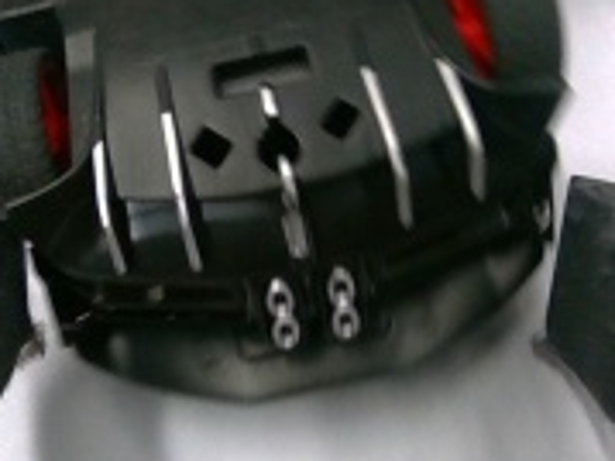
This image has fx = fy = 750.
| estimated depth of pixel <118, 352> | 8 cm. |
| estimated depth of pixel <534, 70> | 8 cm. |
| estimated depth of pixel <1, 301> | 8 cm. |
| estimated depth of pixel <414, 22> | 8 cm. |
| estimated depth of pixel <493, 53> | 8 cm. |
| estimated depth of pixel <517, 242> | 9 cm. |
